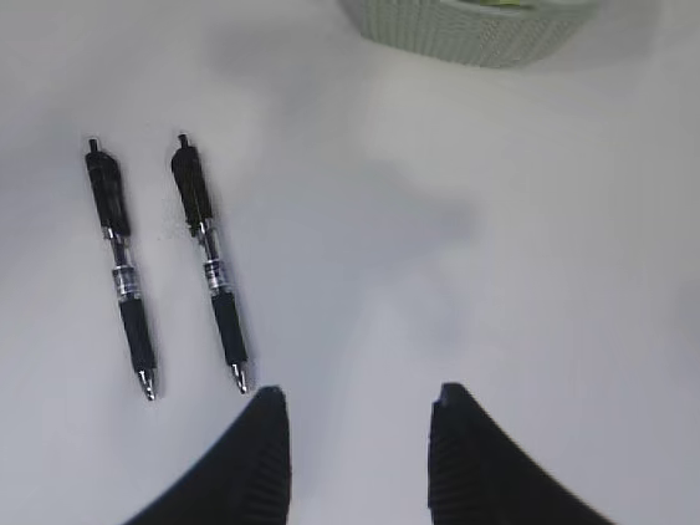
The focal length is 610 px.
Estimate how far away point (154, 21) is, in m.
0.36
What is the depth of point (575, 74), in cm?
36.3
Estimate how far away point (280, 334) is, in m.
0.34
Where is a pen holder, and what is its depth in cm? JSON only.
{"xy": [494, 34], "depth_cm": 30.7}
